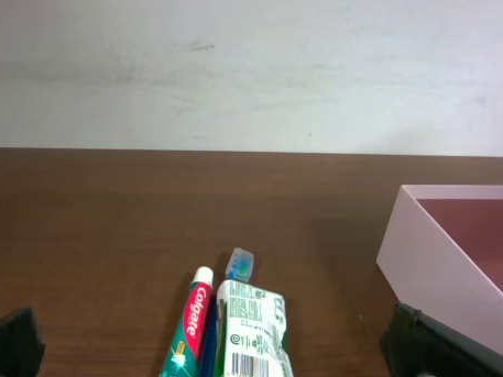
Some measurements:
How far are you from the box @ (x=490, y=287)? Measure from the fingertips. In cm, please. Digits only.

21.7

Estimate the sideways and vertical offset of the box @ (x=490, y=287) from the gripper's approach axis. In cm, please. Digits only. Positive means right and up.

17.3, -7.6

